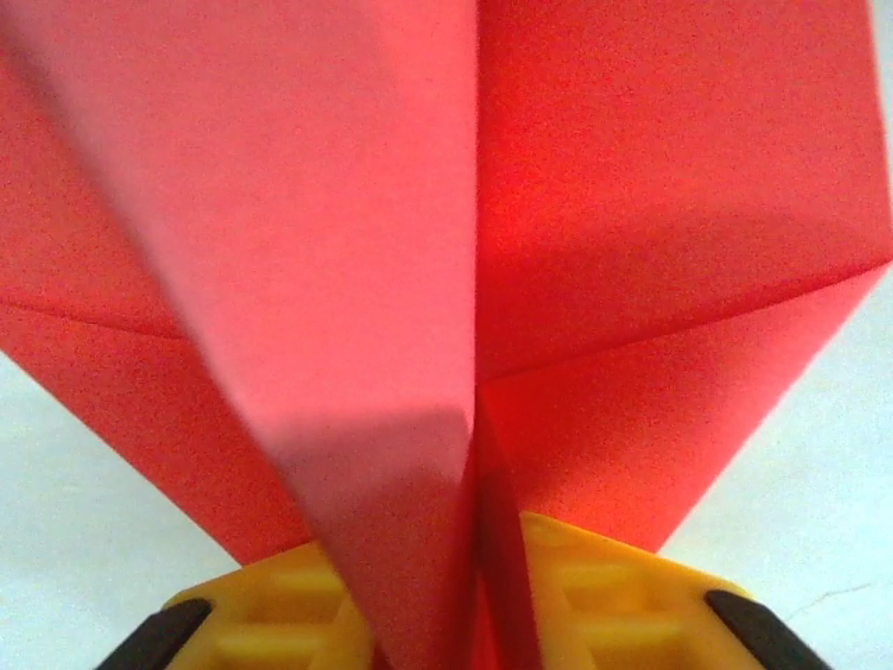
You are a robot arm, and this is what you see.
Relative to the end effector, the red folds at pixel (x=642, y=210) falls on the right.
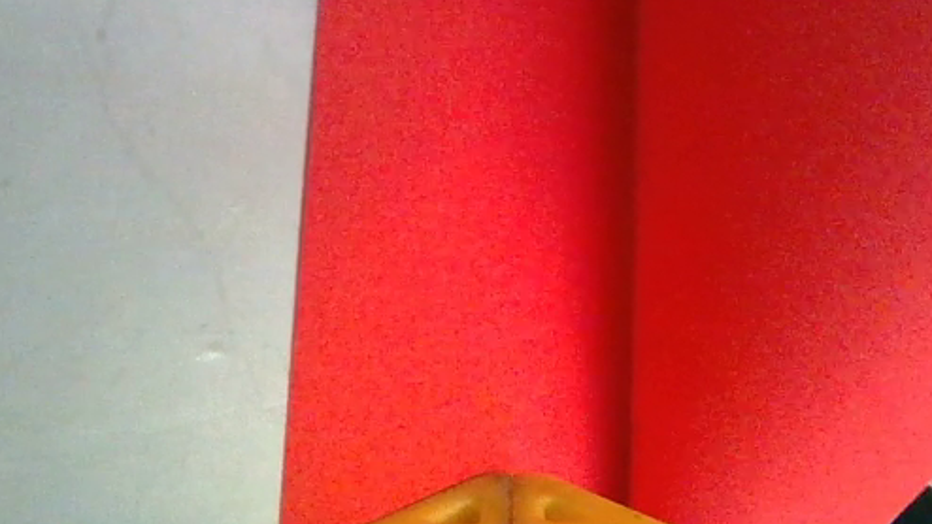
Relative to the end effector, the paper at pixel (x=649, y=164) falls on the right.
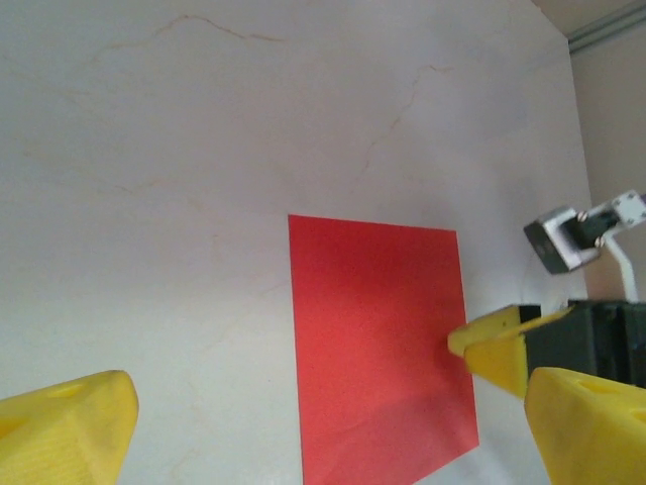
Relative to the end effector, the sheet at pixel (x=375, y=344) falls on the right.
